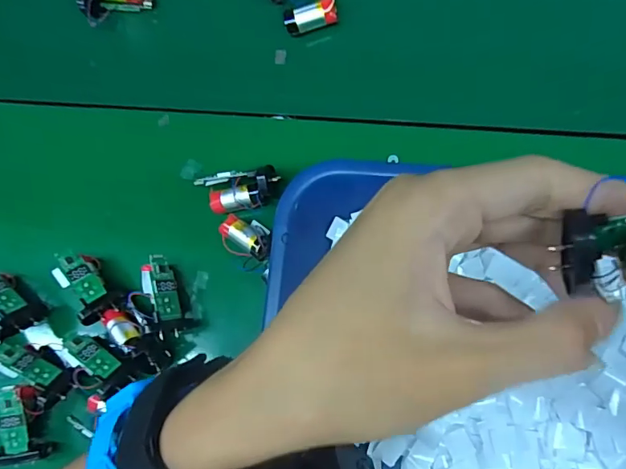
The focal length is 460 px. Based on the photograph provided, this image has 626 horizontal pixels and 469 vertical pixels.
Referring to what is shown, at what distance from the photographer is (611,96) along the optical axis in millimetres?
318

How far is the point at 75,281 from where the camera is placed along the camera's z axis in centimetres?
32.9

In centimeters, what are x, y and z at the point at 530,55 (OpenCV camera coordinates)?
(16.4, -13.1, 34.6)

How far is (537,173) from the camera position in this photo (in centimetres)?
13.4

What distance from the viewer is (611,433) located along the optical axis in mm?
226

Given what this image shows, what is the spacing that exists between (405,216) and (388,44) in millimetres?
277

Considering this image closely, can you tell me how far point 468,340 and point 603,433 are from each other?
17.8 centimetres

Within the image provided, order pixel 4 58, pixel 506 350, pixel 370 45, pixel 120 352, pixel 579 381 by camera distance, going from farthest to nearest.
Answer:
pixel 4 58, pixel 370 45, pixel 120 352, pixel 579 381, pixel 506 350

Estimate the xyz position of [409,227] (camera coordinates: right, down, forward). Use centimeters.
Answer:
(2.7, -0.1, 12.7)

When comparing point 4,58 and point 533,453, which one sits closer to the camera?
point 533,453

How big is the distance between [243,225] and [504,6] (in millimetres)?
248

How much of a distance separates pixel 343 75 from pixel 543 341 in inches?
11.60

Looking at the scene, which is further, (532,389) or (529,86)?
(529,86)

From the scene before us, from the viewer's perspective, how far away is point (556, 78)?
34.0cm

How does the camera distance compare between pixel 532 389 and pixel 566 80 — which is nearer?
pixel 532 389

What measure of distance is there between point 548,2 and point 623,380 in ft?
0.878

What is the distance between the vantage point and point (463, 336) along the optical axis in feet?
0.402

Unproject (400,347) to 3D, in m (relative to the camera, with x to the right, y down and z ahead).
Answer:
(0.025, 0.031, 0.122)

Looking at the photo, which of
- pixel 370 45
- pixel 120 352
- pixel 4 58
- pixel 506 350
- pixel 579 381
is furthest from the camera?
pixel 4 58

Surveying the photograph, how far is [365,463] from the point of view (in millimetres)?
191

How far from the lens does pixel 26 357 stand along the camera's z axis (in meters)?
0.326

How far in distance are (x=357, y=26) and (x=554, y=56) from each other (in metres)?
0.146

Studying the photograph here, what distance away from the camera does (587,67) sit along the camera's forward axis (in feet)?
1.074
